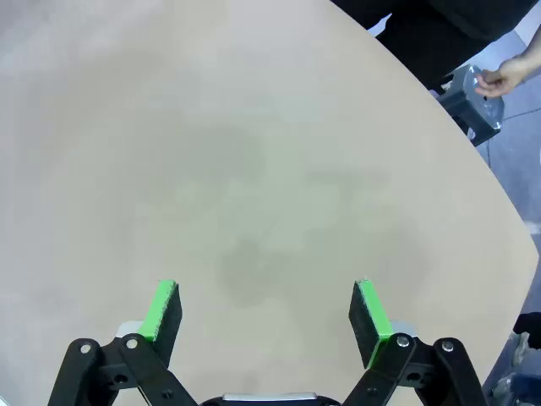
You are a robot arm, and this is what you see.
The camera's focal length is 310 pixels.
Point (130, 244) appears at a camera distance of 23.6 centimeters.
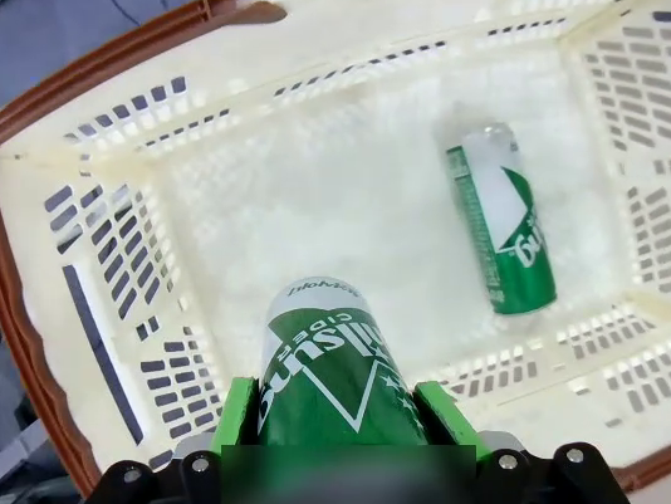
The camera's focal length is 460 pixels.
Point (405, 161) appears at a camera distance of 34.4 centimeters.
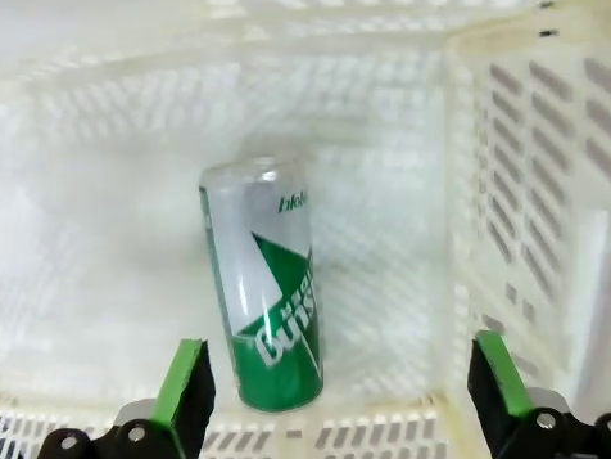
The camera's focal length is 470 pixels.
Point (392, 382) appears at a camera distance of 29.5 centimeters.
